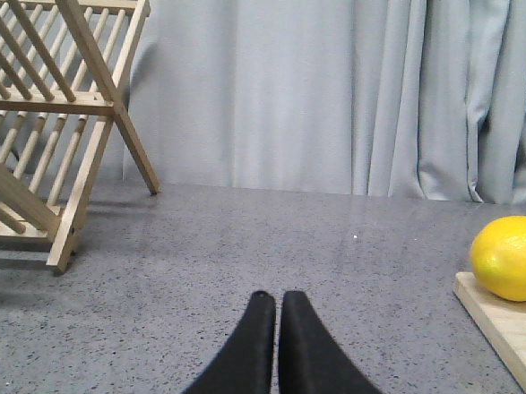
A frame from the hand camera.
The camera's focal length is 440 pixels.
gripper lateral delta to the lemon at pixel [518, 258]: right by 17.6 centimetres
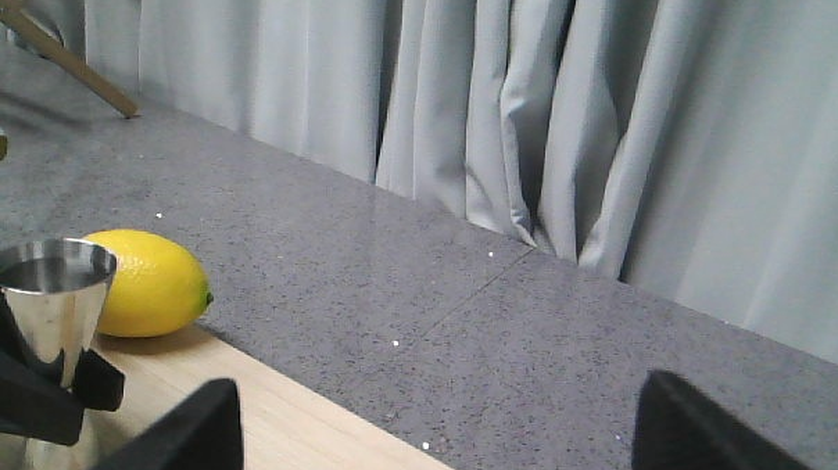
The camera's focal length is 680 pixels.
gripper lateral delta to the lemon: left by 17.0 centimetres
